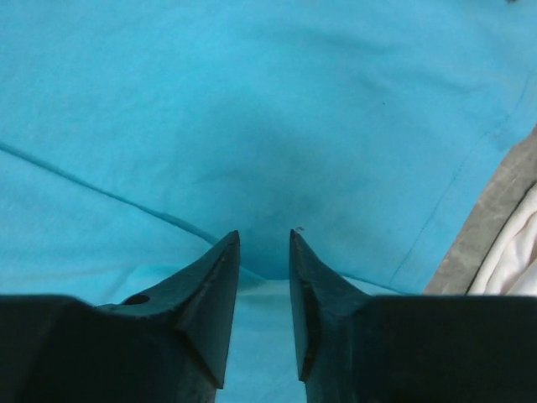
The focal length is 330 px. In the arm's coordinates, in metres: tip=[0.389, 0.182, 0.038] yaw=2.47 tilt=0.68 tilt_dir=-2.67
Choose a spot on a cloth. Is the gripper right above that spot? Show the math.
Cloth: pixel (166, 125)
Where the gripper would land: (250, 223)
Error right in the image ≈ -0.037 m
Error up in the image ≈ 0.051 m
Image right, in the arm's axes = (cos(yaw), sin(yaw)) = (cos(2.47), sin(2.47)) = (-0.783, 0.622)
Image up, in the arm's axes = (-sin(yaw), cos(yaw)) = (-0.622, -0.783)
Move = error right * image right + error up * image up = -0.037 * (-0.783, 0.622) + 0.051 * (-0.622, -0.783) = (-0.003, -0.063) m
Target = tip + move = (0.389, 0.182) + (-0.003, -0.063) = (0.386, 0.119) m
Length of the move = sqrt((-0.003)^2 + (-0.063)^2) = 0.063 m
Lined up (within 0.02 m)? 0.063 >= 0.02, so no
